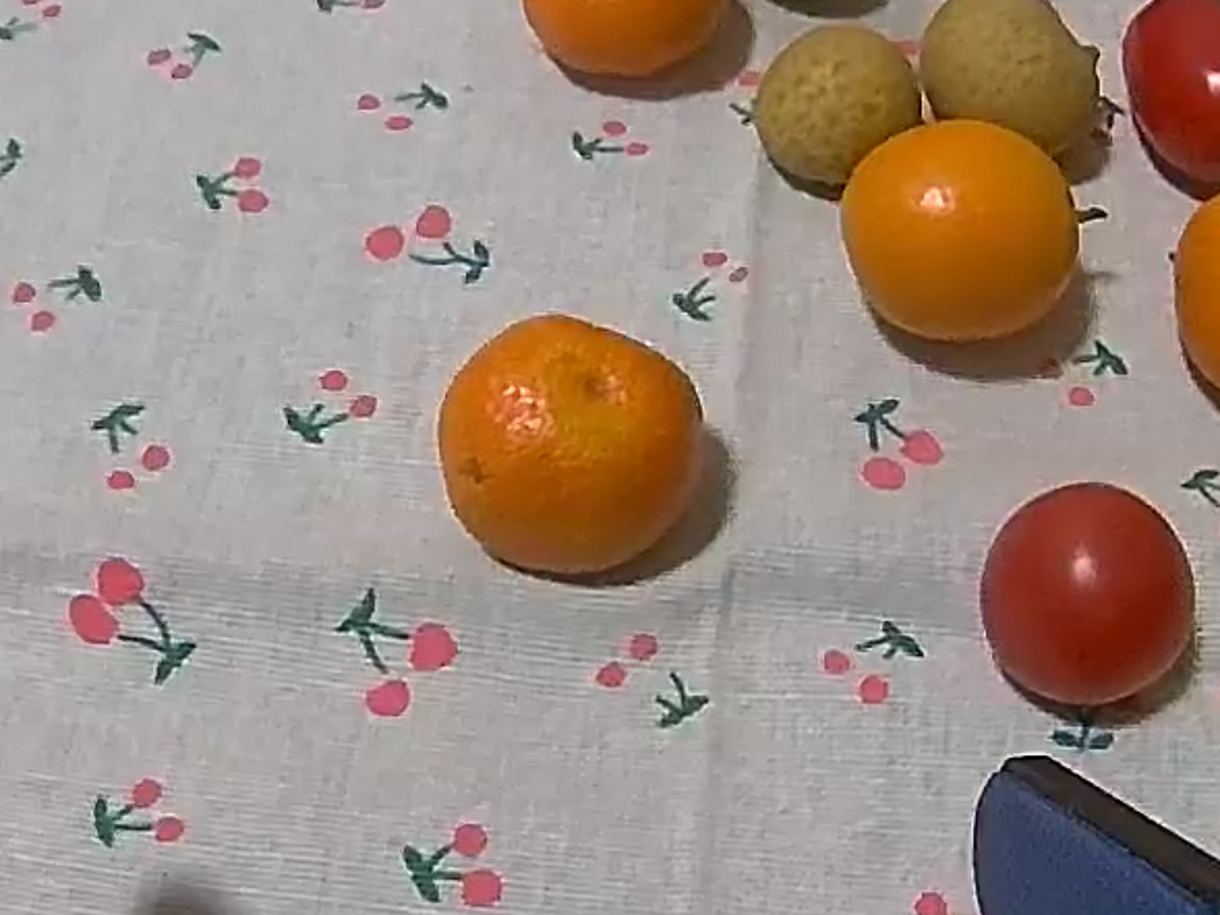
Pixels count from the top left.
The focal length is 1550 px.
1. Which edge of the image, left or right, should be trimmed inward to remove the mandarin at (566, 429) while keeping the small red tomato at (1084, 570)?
left
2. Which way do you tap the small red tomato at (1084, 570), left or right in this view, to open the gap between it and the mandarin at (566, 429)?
right
